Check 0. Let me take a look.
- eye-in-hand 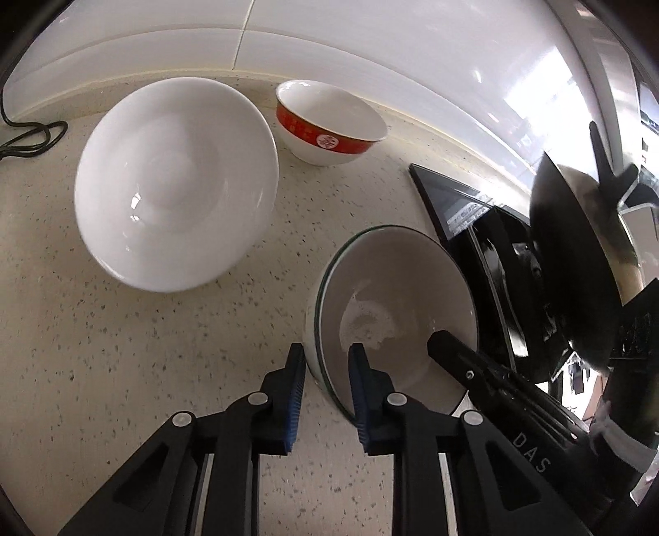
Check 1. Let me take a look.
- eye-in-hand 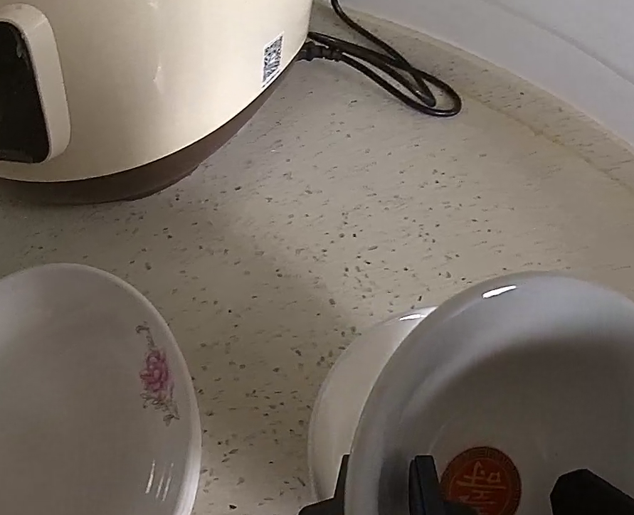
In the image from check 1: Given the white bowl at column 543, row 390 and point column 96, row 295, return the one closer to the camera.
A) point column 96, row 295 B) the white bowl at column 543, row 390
B
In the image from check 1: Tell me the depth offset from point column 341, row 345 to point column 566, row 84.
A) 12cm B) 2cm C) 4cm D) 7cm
A
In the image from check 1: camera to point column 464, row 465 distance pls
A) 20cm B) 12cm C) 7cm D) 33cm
B
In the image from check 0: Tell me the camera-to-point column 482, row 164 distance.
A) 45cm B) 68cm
A
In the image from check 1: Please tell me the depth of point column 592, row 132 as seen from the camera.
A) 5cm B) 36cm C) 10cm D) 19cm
B
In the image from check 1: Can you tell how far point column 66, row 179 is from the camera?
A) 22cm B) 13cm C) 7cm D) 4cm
A
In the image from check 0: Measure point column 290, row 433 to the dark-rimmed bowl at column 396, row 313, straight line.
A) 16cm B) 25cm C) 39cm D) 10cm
D
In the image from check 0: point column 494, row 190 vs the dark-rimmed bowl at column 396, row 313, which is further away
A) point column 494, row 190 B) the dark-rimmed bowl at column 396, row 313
A
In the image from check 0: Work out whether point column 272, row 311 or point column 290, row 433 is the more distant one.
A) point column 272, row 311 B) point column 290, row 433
A
